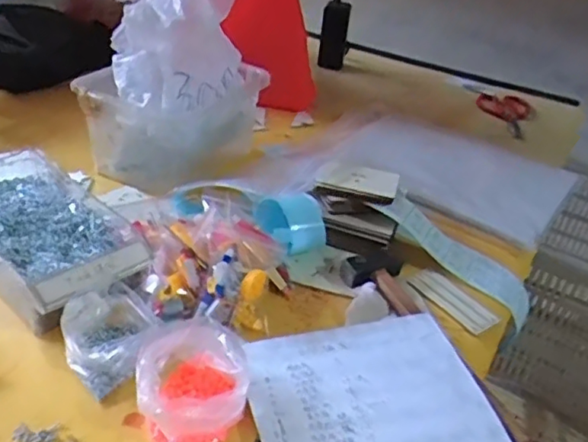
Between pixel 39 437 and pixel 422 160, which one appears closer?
pixel 39 437

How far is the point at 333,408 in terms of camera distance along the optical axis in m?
0.515

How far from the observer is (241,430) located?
49.8cm

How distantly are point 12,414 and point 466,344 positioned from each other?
432 mm

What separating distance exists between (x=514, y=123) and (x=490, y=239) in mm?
451

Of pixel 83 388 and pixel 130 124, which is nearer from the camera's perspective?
pixel 83 388

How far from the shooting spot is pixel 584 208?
1.332 meters

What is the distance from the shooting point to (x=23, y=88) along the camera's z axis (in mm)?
1046

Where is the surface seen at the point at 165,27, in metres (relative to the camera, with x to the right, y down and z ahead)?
(-0.154, -0.231, 0.731)

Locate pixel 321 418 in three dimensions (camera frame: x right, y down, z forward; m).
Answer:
(0.022, 0.164, 0.507)

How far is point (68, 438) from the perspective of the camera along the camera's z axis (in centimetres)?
48.0

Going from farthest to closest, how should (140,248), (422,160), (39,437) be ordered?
(422,160)
(140,248)
(39,437)

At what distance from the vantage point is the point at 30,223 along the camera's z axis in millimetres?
648

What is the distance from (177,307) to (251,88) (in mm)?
421

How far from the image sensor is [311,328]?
0.621m

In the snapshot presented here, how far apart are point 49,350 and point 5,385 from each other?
0.162ft

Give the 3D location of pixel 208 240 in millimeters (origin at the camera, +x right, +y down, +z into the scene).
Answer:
(-84, 19, 602)

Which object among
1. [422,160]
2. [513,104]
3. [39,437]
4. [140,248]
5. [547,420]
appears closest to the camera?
[39,437]

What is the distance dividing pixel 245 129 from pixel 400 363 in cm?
45.9

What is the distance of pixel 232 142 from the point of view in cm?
87.6

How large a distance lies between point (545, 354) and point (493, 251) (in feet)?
1.251

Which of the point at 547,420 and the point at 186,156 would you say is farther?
the point at 547,420

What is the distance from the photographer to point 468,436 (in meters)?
0.506
